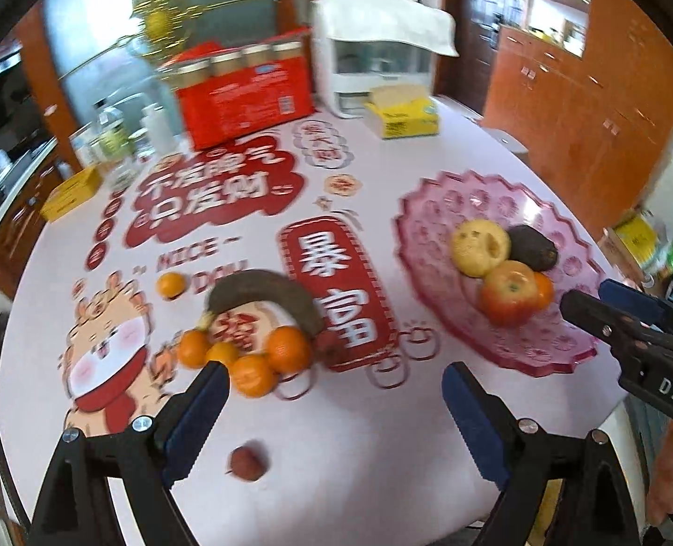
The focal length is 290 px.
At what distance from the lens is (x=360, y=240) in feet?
1.178

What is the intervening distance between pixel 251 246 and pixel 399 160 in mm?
297

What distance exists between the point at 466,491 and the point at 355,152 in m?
0.520

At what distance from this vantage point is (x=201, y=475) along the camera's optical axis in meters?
0.197

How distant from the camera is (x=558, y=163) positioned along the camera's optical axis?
1.337m

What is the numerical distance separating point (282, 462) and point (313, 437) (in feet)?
0.121

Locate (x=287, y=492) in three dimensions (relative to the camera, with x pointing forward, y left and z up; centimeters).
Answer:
(19.3, 4.2, -19.0)

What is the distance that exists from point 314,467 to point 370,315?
163 millimetres

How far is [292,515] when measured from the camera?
7.09 inches

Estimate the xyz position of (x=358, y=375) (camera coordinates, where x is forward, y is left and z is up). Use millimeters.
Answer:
(259, -21, -97)

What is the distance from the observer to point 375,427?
229 mm

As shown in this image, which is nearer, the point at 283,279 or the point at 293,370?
the point at 293,370

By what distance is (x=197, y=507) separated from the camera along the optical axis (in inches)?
6.93

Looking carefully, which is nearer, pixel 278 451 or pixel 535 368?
pixel 535 368

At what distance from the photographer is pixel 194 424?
0.074m

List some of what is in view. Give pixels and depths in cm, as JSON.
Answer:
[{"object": "brown banana", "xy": [264, 292], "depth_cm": 29.0}, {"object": "small red fruit", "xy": [245, 463], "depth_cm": 18.8}, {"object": "pink scalloped plate", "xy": [432, 195], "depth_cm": 32.6}, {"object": "yellow tissue box", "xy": [404, 115], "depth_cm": 48.9}, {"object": "white appliance", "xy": [380, 64], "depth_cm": 48.9}]

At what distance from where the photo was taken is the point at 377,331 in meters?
0.286

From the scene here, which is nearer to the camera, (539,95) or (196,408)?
(196,408)
